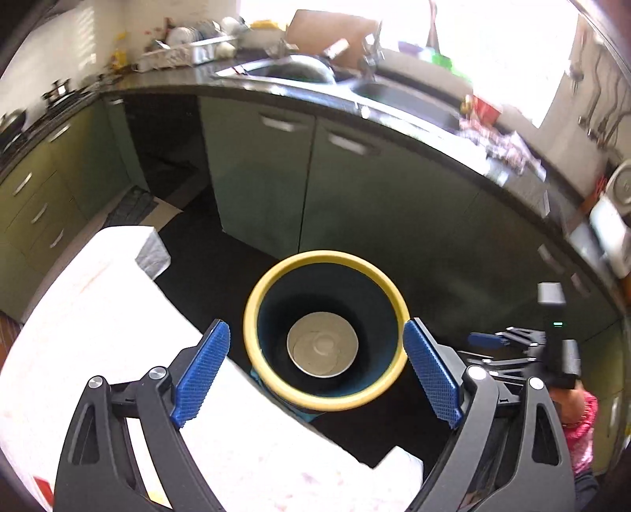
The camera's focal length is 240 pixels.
Check which of the surface at column 379, row 142 and the sink at column 402, row 97 is farther from the camera. sink at column 402, row 97
Check which of the pale round bowl at column 322, row 345 and the surface at column 307, row 192 is farther from the camera. surface at column 307, row 192
Check which of the surface at column 478, row 180 and the surface at column 290, row 427 is farther from the camera. surface at column 478, row 180
Check which of the surface at column 314, row 423 and the surface at column 158, row 184 is farther from the camera. surface at column 158, row 184
is the surface at column 239, row 340 further away than 2000 mm from cam
Answer yes or no. No.
Any idea how far the surface at column 379, row 142 is from the sink at column 402, row 97? (Unit: mm) 389
Quick check: how far is the surface at column 290, row 427 from the surface at column 478, row 180? (Unit: mm) 539
